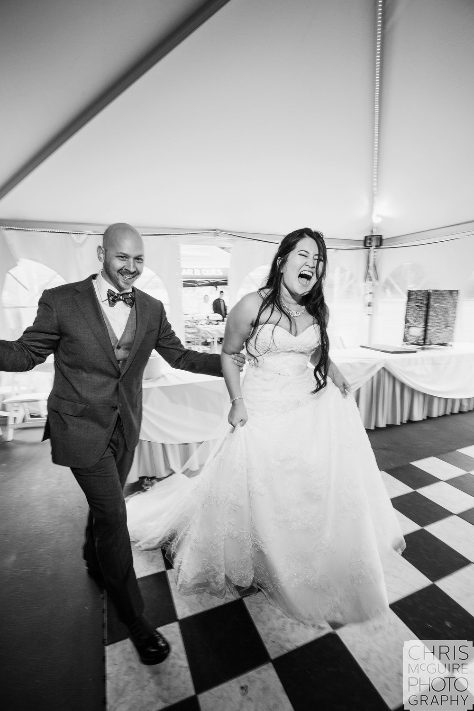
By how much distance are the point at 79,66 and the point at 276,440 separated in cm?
261

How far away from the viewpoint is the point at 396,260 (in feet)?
18.7

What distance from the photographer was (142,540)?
83.3 inches

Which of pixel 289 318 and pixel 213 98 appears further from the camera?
pixel 213 98

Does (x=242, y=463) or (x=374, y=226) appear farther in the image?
(x=374, y=226)

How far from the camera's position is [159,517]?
2.22 meters

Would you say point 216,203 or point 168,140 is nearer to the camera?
point 168,140

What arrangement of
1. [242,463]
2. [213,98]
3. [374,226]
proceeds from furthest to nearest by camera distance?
[374,226], [213,98], [242,463]

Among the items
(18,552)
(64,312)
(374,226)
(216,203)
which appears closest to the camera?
(64,312)

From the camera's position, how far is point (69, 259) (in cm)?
448

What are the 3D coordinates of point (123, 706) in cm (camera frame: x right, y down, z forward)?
(-43, 134, 126)

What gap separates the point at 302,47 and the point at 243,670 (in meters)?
3.79

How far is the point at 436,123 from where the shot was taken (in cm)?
318

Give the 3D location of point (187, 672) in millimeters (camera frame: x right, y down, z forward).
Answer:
(-207, 1323, 1376)

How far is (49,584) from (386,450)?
3150 millimetres

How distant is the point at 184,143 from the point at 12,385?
3.89 meters

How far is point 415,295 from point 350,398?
3275 millimetres

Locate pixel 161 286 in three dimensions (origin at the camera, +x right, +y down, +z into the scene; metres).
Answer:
(-1.14, -1.05, 4.96)

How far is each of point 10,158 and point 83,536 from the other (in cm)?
333

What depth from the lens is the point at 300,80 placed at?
8.96 feet

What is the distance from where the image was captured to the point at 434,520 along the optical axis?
2.37m

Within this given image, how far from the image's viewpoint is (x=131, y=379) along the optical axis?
4.83ft

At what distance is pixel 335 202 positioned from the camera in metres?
4.64
